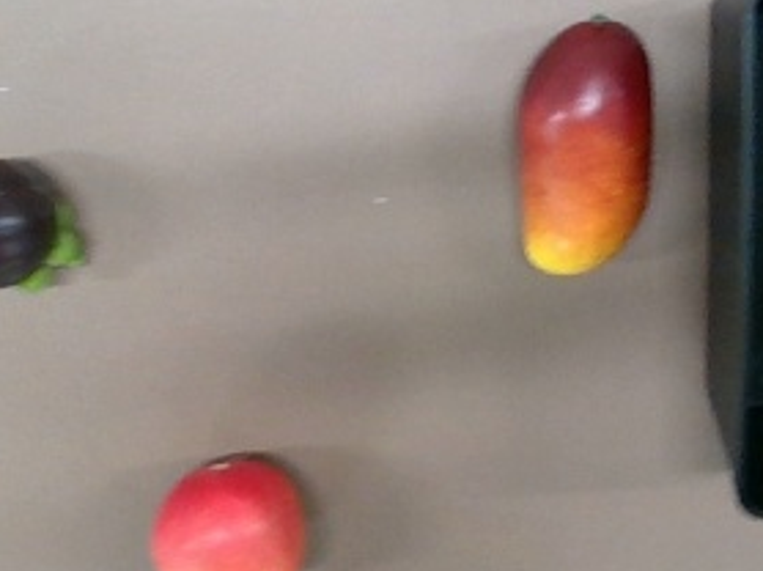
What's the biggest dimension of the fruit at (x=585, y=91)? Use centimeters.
The overall length of the fruit at (x=585, y=91) works out to 11.4 cm.

